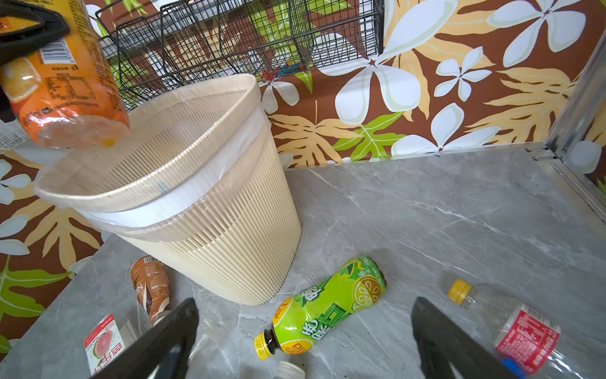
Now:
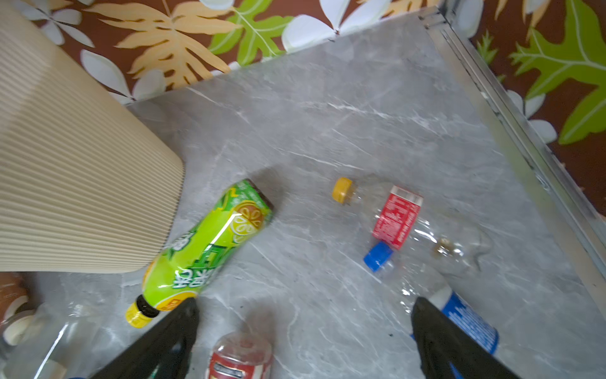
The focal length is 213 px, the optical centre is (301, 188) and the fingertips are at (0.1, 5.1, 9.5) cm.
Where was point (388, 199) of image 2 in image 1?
[519, 315]
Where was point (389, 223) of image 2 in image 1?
[521, 340]
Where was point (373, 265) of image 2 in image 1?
out of view
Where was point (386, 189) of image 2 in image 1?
[511, 305]
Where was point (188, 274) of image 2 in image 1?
[314, 325]
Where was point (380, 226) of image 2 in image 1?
[509, 340]
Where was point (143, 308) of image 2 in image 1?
[268, 342]
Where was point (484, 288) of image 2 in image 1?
out of view
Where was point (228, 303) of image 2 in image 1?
[332, 368]
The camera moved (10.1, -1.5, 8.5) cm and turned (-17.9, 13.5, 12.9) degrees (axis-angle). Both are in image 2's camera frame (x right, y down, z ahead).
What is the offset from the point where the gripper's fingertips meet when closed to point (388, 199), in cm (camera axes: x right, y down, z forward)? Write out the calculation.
Same point in image 1: (519, 315)
Lens distortion: small
Corrected for the turn = (519, 315) rotated by (17.9, -13.5, -12.9) degrees = (433, 191)
Parallax in x = 433 - 388 = 45 px
Pixels from centre = 433 - 301 = 132 px
Depth = (focal length * move right - pixels from centre * move ahead) / parallax = (213 * 10.1 - 132 * 8.5) / 45 = (2151.3 - 1122) / 45 = 1029.3 / 45 = 22.9 cm
Right of the camera = (x - centre x) * depth / focal length = (388 - 301) * 22.9 / 213 = 9.4 cm
Down from the camera = (y - centre y) * depth / focal length = (199 - 188) * 22.9 / 213 = 1.2 cm
From the fingertips = (right, down, depth) - fingertips = (9.4, 1.2, 22.9) - (0.1, 5.1, 9.5) = (9.3, -3.9, 13.4) cm
If I closed now, would that point be between the fingertips? no
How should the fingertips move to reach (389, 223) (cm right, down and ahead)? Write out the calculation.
Same point in image 1: (521, 340)
Lens distortion: small
Corrected for the turn = (521, 340) rotated by (17.9, -13.5, -12.9) degrees = (434, 207)
Parallax in x = 434 - 389 = 45 px
Pixels from centre = 434 - 301 = 133 px
Depth = (focal length * move right - pixels from centre * move ahead) / parallax = (213 * 10.1 - 133 * 8.5) / 45 = (2151.3 - 1130.5) / 45 = 1020.8 / 45 = 22.7 cm
Right of the camera ≈ 9.3 cm
Down from the camera ≈ 3.4 cm
From the fingertips = (right, down, depth) - fingertips = (9.3, 3.4, 22.7) - (0.1, 5.1, 9.5) = (9.2, -1.7, 13.2) cm
If I closed now, would that point be between the fingertips? no
